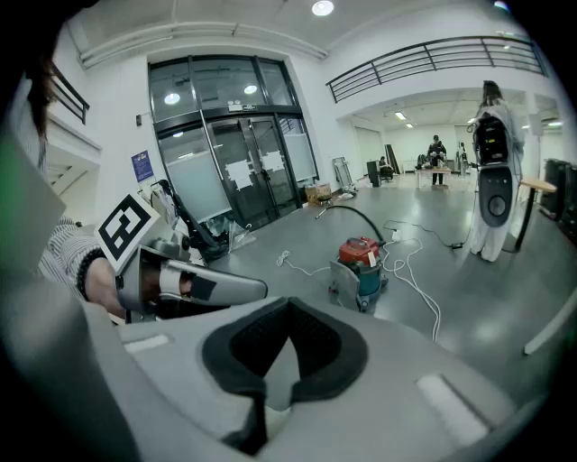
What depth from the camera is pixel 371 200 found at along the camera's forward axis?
108.75 inches

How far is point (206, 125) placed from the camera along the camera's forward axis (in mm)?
1984

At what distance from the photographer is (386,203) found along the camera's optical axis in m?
2.419

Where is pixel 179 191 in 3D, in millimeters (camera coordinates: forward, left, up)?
(2063, 2027, 700)

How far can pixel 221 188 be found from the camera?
2494 mm

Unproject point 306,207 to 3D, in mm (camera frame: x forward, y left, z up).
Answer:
(3558, -439, 599)

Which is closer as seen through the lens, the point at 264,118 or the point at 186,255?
the point at 186,255

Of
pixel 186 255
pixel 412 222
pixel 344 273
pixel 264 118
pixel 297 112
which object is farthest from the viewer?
pixel 297 112

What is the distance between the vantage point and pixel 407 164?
4966 mm

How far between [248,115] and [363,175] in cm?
450.3

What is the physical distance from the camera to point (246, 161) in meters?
2.649

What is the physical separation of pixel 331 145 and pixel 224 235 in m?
3.813

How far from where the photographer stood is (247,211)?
9.350ft

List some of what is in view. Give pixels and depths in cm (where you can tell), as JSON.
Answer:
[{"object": "vacuum cleaner", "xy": [361, 267], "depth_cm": 71.1}, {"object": "tall white machine", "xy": [494, 180]}]

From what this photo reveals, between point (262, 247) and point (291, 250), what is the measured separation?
21.66 inches

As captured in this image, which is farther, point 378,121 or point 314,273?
point 378,121

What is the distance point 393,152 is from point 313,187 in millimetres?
5595

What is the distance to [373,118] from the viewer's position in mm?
3914
